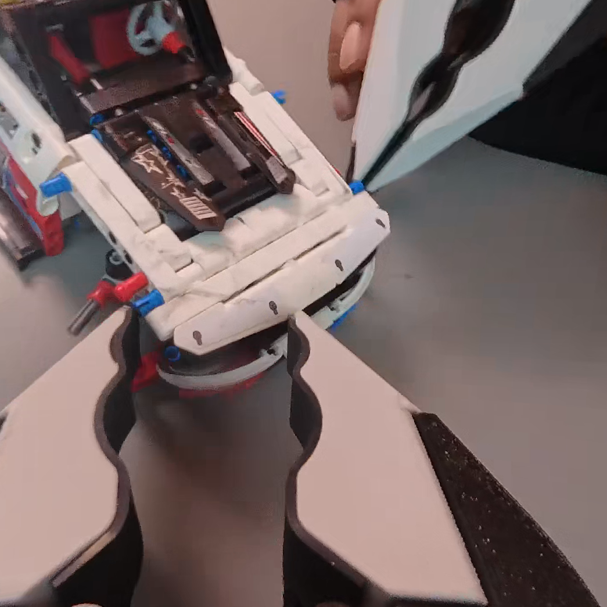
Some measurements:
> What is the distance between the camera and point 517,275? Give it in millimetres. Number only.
271
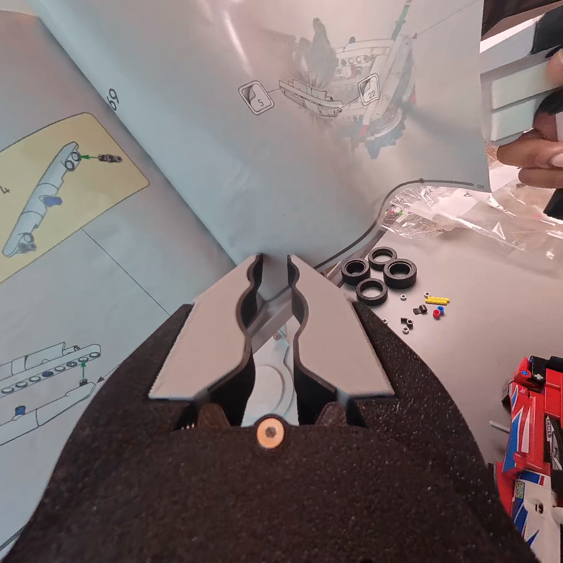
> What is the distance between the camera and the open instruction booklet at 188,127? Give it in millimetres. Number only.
129
